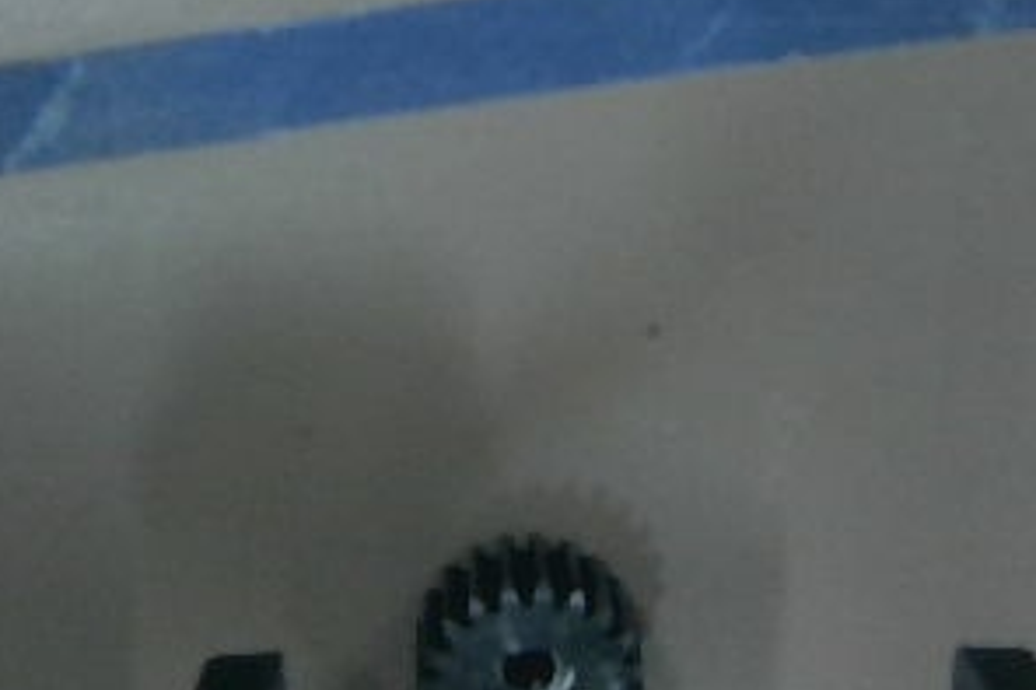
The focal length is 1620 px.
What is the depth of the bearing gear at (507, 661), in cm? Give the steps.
True size ≈ 2.1 cm
Endpoints: (418, 661), (638, 661)
Apparent size = 638 − 418 = 220 px
Depth = focal length × true size / apparent size = 1620 × 2.1 / 220 = 15.5 cm
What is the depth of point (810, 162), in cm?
15.4
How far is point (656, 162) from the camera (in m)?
0.154
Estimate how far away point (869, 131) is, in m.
0.154
